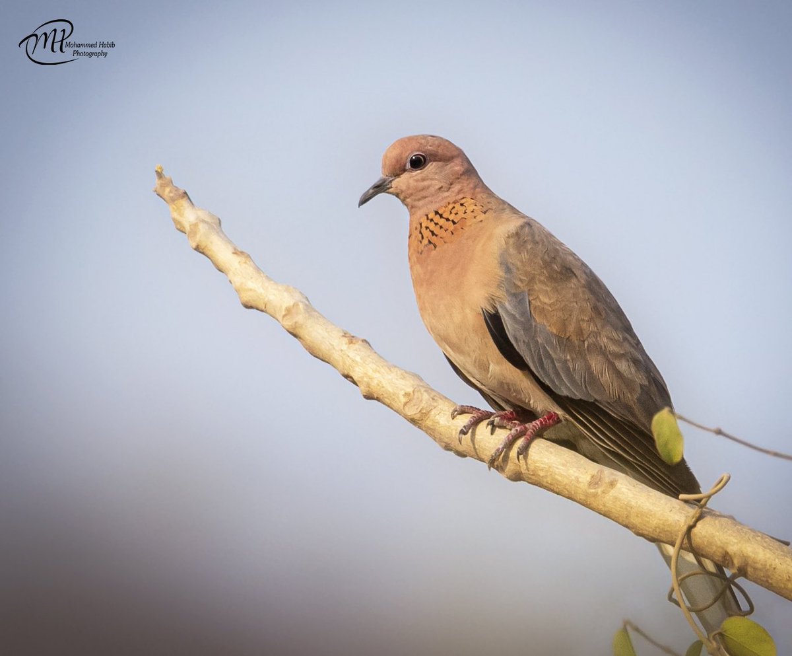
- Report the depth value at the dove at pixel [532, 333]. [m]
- 0.497 m
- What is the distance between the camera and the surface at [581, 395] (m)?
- 0.493 m
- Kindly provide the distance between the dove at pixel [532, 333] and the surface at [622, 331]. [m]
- 0.043 m
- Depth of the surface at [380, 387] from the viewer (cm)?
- 46.9 cm
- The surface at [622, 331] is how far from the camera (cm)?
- 51.4 cm
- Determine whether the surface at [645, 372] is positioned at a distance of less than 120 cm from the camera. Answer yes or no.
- yes
